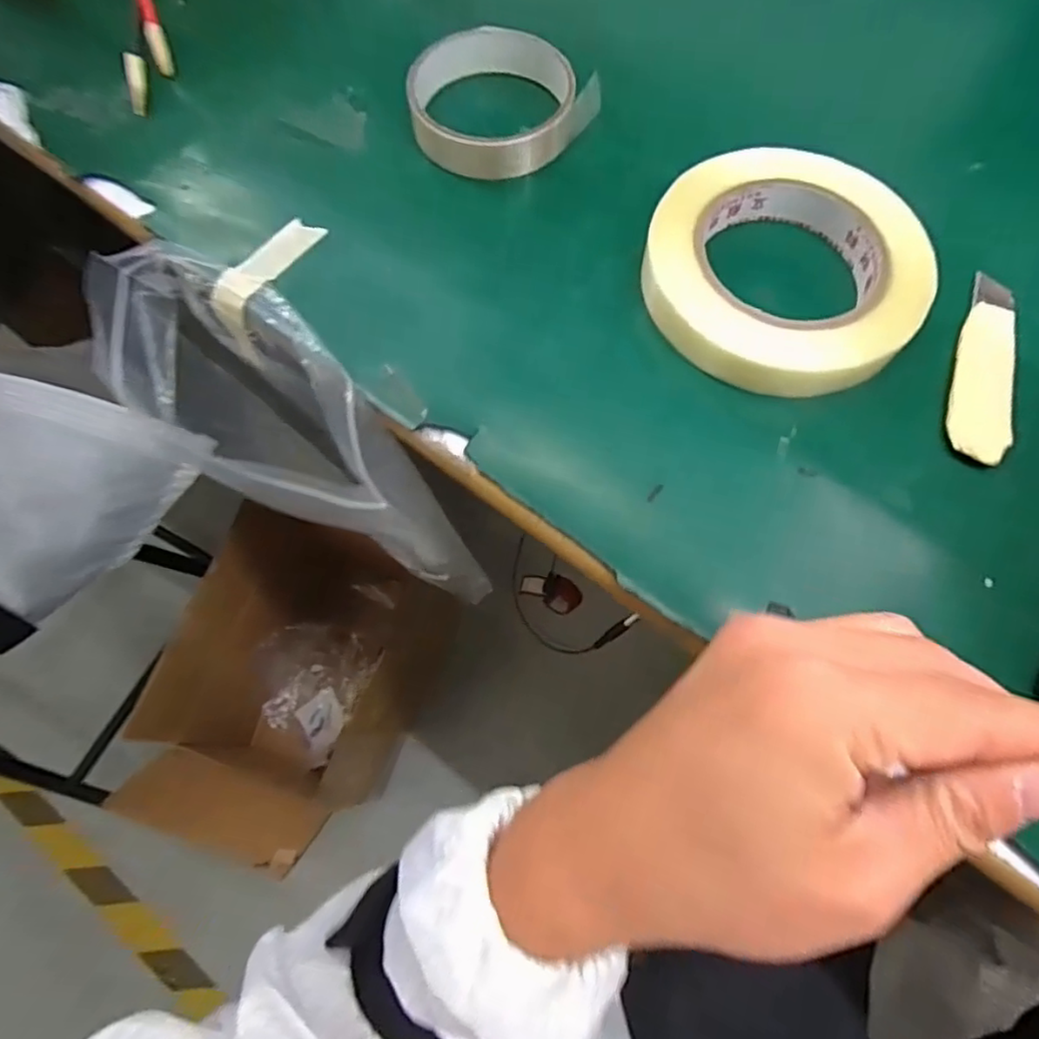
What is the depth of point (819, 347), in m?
0.273
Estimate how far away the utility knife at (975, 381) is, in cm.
28.1
